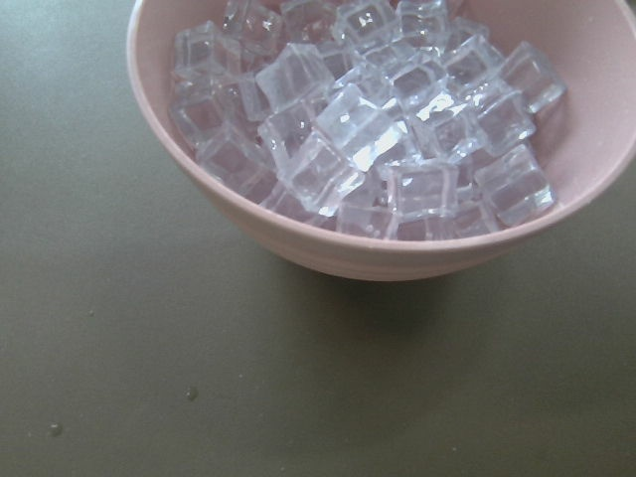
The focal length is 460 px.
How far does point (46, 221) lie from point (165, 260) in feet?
0.235

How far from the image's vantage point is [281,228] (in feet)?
0.454

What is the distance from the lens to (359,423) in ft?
0.691

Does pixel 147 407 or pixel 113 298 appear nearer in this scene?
pixel 147 407

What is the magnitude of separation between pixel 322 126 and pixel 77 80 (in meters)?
0.192

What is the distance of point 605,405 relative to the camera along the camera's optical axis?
0.216 metres

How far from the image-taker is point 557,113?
21.4 cm

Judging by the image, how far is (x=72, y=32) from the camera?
12.40 inches

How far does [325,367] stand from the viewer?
0.220 metres

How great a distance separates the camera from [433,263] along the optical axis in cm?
15.3

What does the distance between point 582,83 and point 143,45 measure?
0.190 m

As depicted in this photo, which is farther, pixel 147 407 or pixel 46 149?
pixel 46 149

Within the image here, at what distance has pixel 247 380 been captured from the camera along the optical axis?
0.709ft

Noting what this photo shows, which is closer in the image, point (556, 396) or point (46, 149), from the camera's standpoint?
point (556, 396)

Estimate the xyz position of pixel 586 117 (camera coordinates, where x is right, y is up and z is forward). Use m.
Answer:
(0.118, 0.054, 0.202)

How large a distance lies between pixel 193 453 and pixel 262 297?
0.076 m

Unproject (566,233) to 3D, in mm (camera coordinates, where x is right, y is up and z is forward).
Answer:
(136, 5, 253)

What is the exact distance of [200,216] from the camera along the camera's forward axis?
253 millimetres

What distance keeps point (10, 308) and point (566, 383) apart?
0.898 ft

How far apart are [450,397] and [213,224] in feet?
0.489

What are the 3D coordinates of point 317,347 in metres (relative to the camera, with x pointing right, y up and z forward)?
(0.000, -0.051, 0.223)
